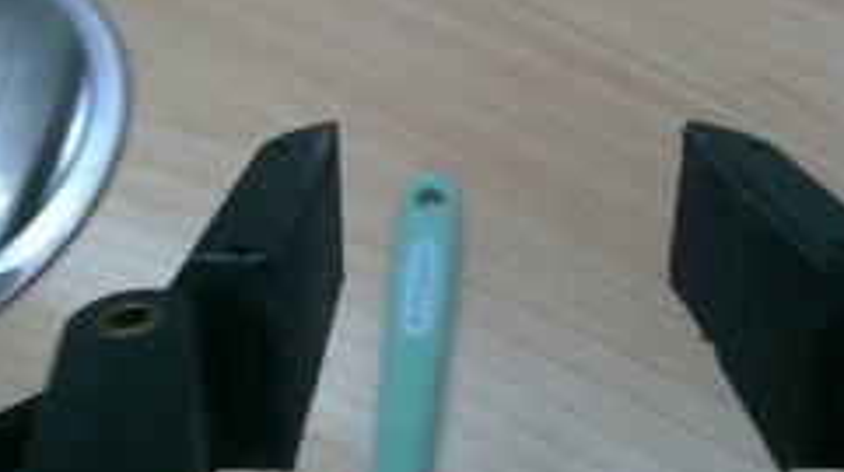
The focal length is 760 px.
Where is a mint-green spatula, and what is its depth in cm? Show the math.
Pixel: (411, 379)
Opposite edges: (383, 359), (445, 367)
Apparent size = √((445 − 383)² + (367 − 359)²) = 63 px
Physical size ≈ 1.4 cm
Depth = focal length × physical size / apparent size = 760 × 1.4 / 63 = 16.9 cm
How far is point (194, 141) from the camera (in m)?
0.208
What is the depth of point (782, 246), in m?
0.076
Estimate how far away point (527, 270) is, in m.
0.188
